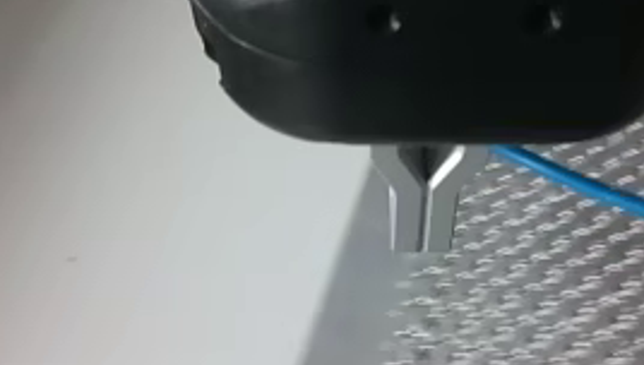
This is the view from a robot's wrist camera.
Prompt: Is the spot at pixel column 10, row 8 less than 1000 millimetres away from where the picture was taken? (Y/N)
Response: Y.

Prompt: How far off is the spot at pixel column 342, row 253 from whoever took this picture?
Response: The distance between the lens and the spot at pixel column 342, row 253 is 461 millimetres.

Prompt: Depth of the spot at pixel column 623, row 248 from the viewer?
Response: From where the picture was taken, the spot at pixel column 623, row 248 is about 400 millimetres away.

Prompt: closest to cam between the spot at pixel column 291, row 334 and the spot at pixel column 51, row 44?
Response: Of the two, the spot at pixel column 291, row 334 and the spot at pixel column 51, row 44, the one nearest the camera is the spot at pixel column 291, row 334.

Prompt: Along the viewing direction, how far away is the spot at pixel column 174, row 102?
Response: In this image, the depth of the spot at pixel column 174, row 102 is roughly 600 millimetres.

